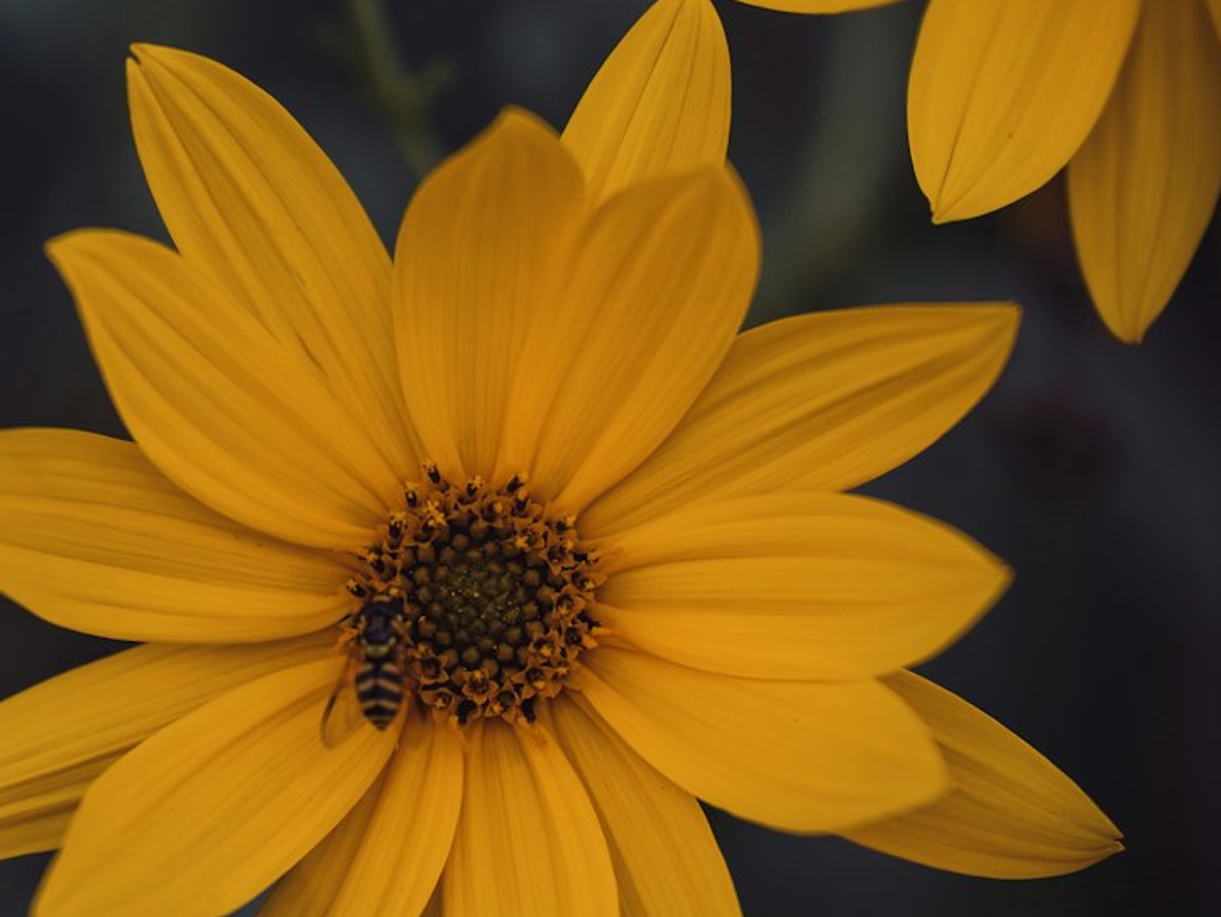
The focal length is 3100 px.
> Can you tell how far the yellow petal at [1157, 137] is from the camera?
Somewhere near 188 millimetres.
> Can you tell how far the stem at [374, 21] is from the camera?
Somewhere near 203 millimetres.
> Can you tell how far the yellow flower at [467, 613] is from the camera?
Somewhere near 184 millimetres.
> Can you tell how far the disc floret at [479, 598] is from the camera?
Somewhere near 183 millimetres.
